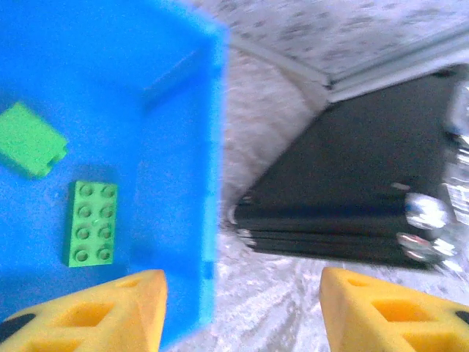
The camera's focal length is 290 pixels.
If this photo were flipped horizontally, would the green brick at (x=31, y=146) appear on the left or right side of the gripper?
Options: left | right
right
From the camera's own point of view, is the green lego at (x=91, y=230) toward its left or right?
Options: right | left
left
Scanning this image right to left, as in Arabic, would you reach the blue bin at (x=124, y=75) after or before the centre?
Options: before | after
after
